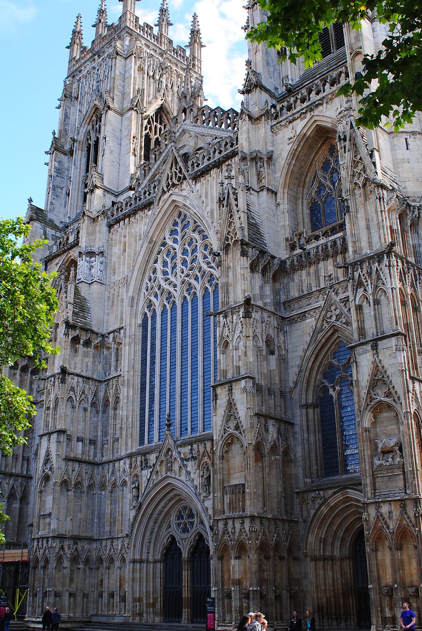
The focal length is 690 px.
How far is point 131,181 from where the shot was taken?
3642 centimetres

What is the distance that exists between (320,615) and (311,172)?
15635 mm

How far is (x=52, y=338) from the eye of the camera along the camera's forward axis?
107 ft

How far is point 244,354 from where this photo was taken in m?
22.5

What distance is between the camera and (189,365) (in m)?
27.8

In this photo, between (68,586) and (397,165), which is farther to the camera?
(68,586)

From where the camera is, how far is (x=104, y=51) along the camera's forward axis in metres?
45.4

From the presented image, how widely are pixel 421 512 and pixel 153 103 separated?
3289cm

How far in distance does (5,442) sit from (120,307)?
1430 cm

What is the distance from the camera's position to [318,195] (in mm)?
26045

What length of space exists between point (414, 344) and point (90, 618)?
1762cm

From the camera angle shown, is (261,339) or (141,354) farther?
(141,354)

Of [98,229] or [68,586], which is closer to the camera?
[68,586]

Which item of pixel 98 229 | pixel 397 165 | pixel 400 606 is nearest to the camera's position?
pixel 400 606

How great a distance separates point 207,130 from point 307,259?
34.6 ft

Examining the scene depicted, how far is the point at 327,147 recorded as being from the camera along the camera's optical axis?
26306 millimetres

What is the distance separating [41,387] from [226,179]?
1537 centimetres

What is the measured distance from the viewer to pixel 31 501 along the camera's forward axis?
33967 mm

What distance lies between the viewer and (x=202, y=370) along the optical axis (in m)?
27.0

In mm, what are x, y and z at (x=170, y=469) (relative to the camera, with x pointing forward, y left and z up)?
(26134, 1540, -5821)

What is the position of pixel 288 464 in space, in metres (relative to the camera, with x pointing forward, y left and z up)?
(22.37, -2.49, -4.78)

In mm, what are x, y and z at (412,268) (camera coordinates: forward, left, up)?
(20343, -5877, 1378)

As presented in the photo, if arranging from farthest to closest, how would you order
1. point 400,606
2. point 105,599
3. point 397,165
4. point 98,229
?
point 98,229 → point 105,599 → point 397,165 → point 400,606
